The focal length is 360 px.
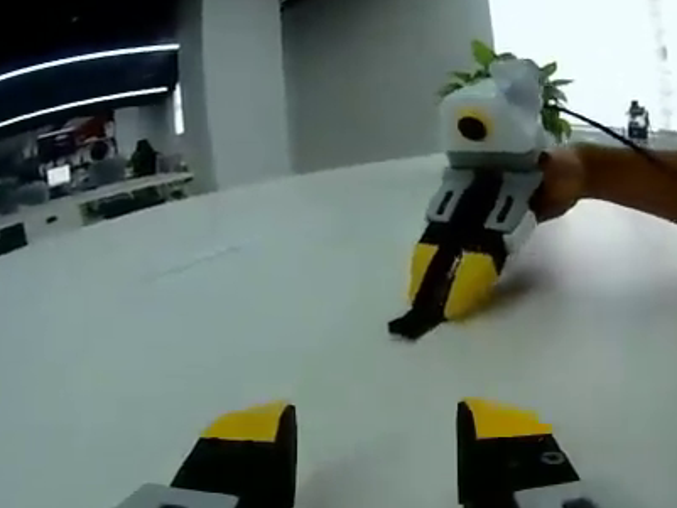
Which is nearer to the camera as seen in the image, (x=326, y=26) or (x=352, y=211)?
(x=352, y=211)

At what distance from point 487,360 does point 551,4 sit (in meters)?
2.51

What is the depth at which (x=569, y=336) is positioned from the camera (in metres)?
0.18

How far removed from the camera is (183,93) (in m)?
2.23

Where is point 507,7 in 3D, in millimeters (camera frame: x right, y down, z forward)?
(1122, -1679, 1817)

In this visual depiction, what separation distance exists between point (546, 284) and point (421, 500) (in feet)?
0.69

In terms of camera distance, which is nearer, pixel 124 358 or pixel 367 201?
pixel 124 358

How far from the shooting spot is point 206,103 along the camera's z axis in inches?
78.35

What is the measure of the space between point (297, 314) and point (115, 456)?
162mm

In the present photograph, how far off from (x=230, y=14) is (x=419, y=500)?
8.241 feet

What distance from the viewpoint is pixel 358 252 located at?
37.1 cm

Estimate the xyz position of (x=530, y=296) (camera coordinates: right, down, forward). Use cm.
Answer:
(14.3, 3.3, 24.0)

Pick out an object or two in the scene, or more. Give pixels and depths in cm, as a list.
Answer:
- bare white table [149, 340]: 23.6 cm
- leafy green plant [483, 53]: 83.0 cm

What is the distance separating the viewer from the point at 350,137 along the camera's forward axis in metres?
3.07

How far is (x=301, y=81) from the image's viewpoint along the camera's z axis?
332.5cm

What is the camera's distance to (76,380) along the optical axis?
0.607 feet

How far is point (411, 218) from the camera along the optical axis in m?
0.48

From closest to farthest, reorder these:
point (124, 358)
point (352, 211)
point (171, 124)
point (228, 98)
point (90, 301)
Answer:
point (124, 358)
point (90, 301)
point (352, 211)
point (228, 98)
point (171, 124)
